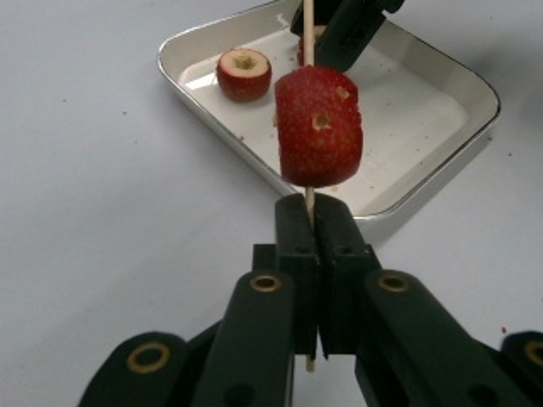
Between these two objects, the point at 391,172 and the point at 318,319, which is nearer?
the point at 318,319

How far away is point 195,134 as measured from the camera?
186 millimetres

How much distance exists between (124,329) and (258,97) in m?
0.130

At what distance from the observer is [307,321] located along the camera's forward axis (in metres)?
0.076

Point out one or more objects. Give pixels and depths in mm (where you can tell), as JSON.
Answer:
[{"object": "white tray", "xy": [419, 128], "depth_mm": 207}, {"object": "thin wooden skewer", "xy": [309, 21]}]

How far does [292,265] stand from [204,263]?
0.078 m

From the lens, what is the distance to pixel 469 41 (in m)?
0.278

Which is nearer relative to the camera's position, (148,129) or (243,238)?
(243,238)

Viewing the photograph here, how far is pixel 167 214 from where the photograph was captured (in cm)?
15.7

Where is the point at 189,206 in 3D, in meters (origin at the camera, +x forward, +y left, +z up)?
(0.161, 0.036, -0.001)

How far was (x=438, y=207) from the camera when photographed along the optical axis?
0.178m

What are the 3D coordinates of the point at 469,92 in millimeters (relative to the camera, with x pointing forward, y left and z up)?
(219, -118, 66)

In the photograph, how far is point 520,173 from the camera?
200 mm

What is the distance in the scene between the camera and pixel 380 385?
0.213 feet

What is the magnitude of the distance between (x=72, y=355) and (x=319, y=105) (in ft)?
0.371

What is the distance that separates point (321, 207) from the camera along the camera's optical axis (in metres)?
0.094

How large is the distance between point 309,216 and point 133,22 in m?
0.213

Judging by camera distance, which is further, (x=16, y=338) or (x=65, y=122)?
(x=65, y=122)
